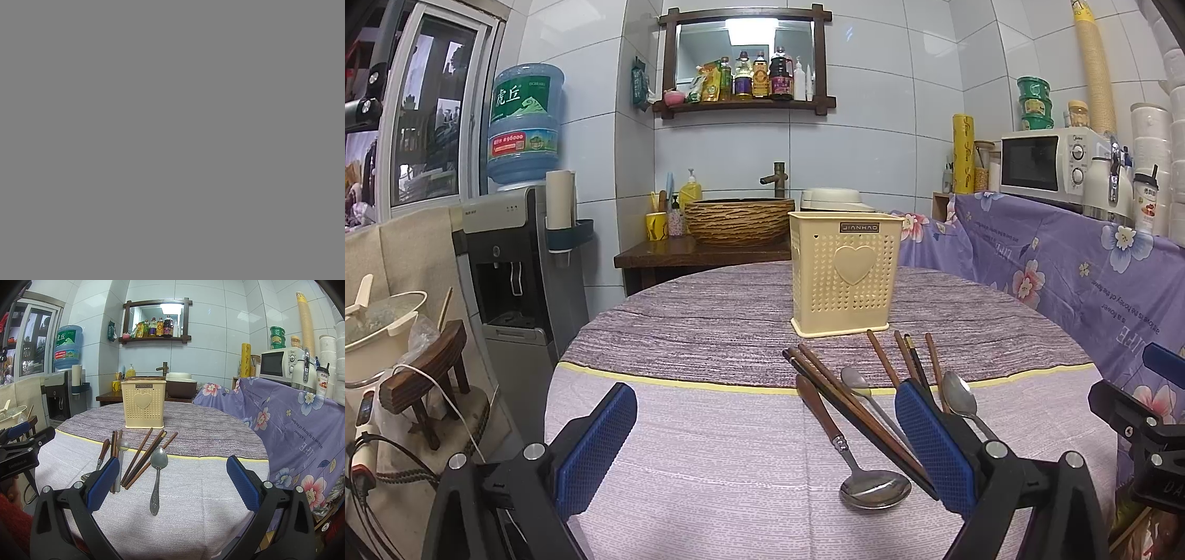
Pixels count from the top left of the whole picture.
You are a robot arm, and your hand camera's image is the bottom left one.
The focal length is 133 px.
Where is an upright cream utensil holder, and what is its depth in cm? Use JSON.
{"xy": [144, 405], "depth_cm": 41.4}
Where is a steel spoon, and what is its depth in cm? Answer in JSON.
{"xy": [158, 470], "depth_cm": 25.7}
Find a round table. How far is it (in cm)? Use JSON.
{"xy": [194, 517], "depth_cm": 15.3}
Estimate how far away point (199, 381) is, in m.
1.374
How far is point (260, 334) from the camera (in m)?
0.918
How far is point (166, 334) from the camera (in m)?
1.107
